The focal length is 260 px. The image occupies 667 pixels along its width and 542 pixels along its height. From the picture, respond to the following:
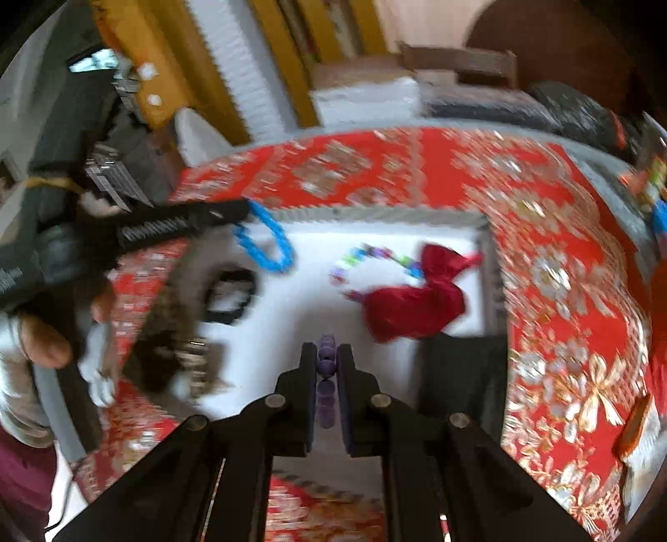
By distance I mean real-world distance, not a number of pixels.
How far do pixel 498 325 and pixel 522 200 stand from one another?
7.89 inches

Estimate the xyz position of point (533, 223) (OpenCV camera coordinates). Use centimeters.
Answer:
(23.6, -6.9, 20.6)

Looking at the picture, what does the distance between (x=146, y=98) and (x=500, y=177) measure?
1.48 metres

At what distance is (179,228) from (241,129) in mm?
1209

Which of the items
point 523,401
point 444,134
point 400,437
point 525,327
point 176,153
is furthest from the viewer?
point 176,153

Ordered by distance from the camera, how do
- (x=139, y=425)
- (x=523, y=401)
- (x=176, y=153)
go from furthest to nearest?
1. (x=176, y=153)
2. (x=139, y=425)
3. (x=523, y=401)

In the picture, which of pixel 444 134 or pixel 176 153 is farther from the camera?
pixel 176 153

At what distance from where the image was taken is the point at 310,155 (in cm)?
41.6

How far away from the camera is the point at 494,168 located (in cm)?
27.5

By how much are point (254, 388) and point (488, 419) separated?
17.2cm

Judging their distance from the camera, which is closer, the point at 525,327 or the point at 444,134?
the point at 525,327

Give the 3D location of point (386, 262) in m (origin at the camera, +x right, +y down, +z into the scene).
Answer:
(0.059, -0.021, 0.229)

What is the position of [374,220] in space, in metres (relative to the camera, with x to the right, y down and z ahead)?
(0.051, -0.062, 0.237)

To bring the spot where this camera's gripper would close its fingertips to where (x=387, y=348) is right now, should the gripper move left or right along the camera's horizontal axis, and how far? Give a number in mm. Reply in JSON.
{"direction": "right", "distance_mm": 48}

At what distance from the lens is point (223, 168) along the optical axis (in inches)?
20.36

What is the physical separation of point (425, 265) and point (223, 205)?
164mm

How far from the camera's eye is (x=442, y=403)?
0.395 ft

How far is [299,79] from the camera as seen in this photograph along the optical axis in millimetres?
772

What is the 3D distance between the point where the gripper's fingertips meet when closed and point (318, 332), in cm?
7.9

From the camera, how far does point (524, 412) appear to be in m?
0.12

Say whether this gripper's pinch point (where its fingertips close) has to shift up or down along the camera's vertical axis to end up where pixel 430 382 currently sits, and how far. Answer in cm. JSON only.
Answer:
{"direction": "down", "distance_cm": 2.1}

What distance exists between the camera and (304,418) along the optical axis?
0.07m

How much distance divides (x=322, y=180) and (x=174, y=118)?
1047mm

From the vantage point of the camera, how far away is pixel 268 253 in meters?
0.28

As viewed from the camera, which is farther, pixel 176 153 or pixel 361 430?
pixel 176 153

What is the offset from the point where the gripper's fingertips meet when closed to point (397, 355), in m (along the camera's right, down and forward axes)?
(0.055, 0.016, 0.049)

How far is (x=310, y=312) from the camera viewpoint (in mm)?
221
